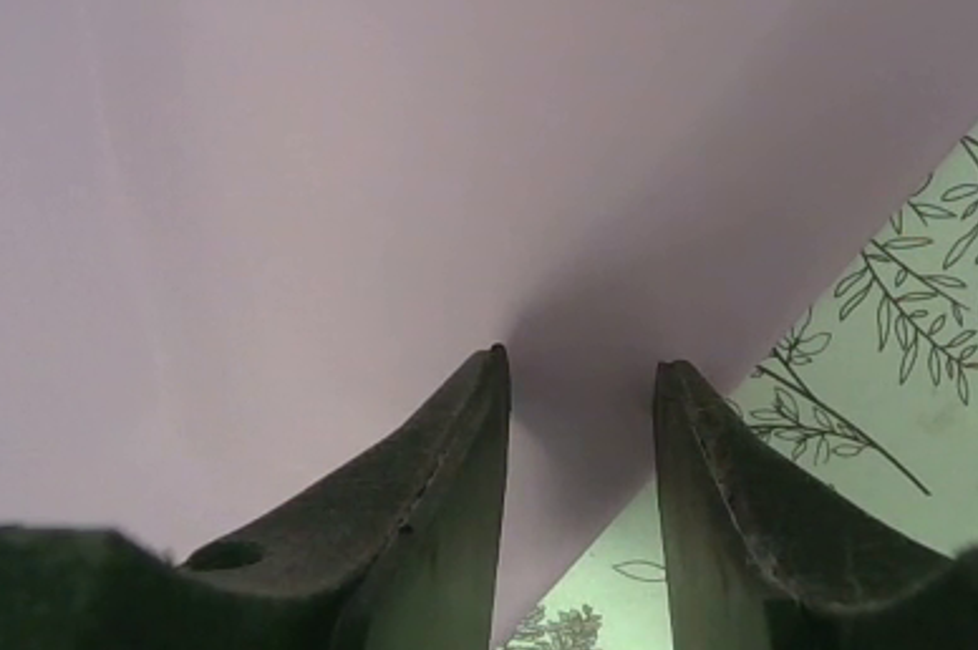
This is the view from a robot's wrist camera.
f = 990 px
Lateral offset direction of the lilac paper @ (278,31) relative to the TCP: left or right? Left.
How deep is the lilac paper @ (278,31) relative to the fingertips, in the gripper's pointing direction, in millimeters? About 38 mm.
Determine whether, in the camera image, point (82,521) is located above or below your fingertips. Below.
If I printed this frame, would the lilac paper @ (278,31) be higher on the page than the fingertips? Yes.
